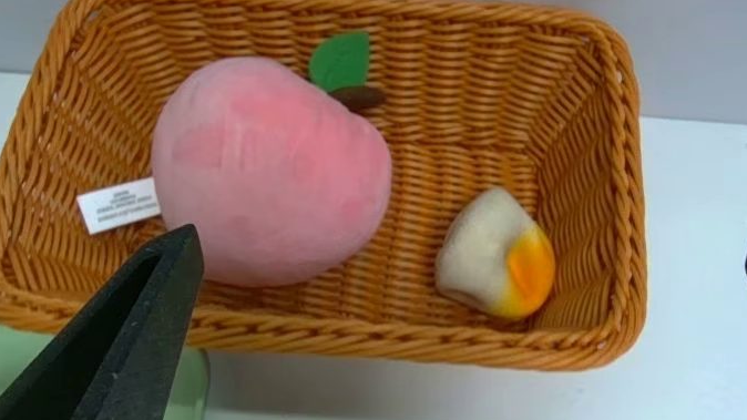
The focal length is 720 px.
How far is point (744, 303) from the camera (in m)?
0.41
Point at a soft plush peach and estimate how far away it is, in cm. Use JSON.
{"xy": [268, 159], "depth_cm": 32.3}
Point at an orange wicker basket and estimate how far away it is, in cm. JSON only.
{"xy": [505, 78], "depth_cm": 40.0}
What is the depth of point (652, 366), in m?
0.39
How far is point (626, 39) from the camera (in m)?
0.40
